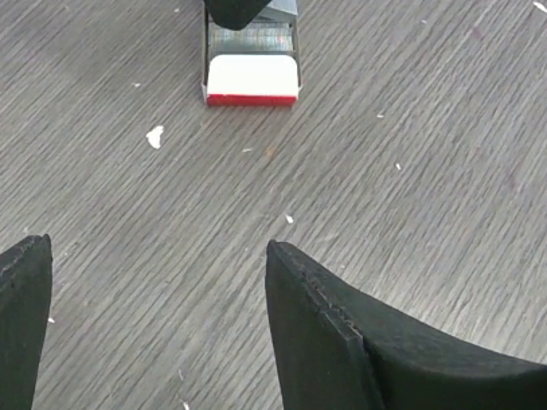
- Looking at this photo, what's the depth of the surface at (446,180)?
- 239 millimeters
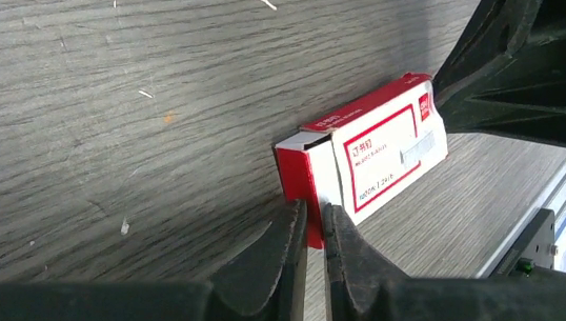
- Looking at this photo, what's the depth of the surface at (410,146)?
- 175 millimeters
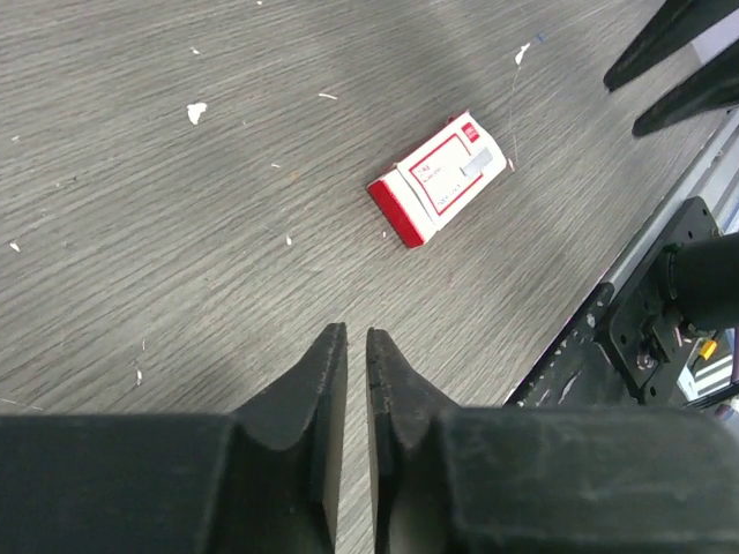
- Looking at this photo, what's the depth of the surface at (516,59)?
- 329 millimeters
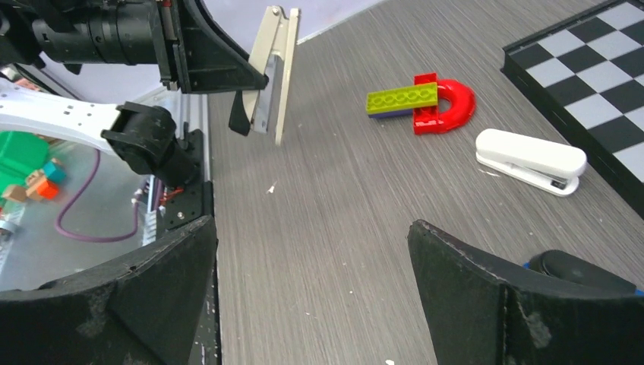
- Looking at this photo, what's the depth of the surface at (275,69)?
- 358 millimeters
